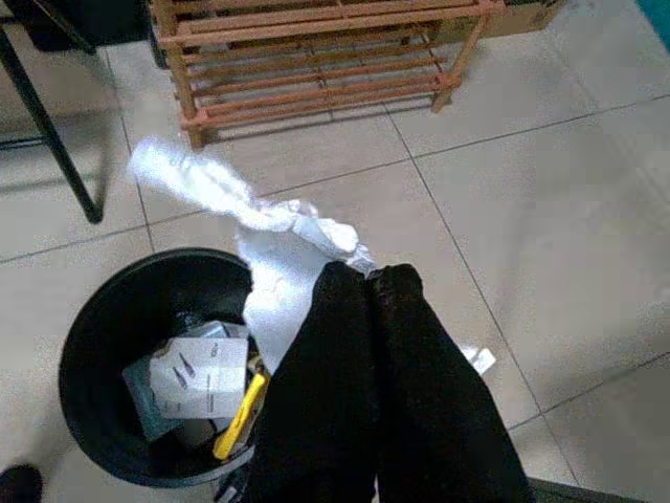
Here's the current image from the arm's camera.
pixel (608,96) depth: 39.8 in
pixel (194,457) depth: 20.9 in
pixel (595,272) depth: 32.9 in
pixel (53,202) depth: 29.4 in
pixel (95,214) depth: 28.5 in
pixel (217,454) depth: 18.5 in
